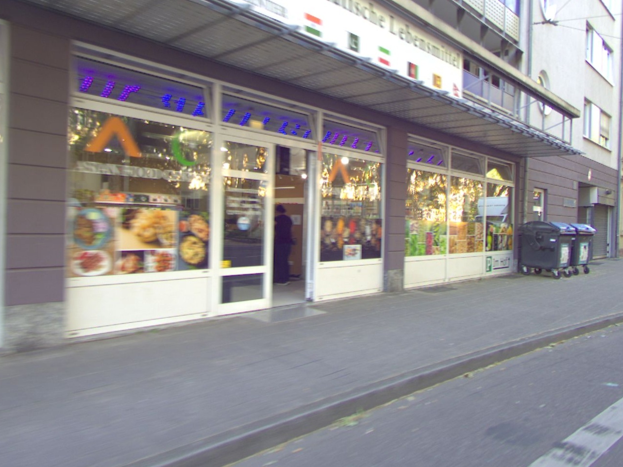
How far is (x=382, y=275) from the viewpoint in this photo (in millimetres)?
9016

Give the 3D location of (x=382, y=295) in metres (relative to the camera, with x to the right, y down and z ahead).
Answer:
(1.20, 1.03, 8.51)

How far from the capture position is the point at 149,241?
5384mm

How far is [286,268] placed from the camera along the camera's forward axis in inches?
379

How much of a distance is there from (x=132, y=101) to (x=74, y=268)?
242 centimetres

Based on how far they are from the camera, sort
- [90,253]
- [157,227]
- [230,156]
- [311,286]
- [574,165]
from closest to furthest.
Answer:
[90,253] < [157,227] < [311,286] < [230,156] < [574,165]

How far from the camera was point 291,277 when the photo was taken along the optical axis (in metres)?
10.5

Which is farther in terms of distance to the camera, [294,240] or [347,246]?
[294,240]

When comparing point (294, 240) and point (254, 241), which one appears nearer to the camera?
point (294, 240)

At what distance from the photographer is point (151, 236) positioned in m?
5.44

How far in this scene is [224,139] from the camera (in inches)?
242

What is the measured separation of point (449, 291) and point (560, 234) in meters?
5.06

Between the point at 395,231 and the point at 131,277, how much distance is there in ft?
17.2

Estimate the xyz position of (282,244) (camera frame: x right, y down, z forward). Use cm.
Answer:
(-58, 21, 942)

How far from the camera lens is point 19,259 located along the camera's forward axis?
14.0ft

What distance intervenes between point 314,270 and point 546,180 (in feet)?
34.7

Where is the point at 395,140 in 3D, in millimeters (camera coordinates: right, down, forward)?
(1533, -1656, 8991)

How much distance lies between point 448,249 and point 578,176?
9666mm

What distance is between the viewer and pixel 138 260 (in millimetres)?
5284

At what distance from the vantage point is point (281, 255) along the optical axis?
946 cm

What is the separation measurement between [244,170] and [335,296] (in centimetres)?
267

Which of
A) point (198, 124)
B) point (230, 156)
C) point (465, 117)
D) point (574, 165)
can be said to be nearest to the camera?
point (198, 124)

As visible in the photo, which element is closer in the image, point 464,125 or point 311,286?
point 311,286
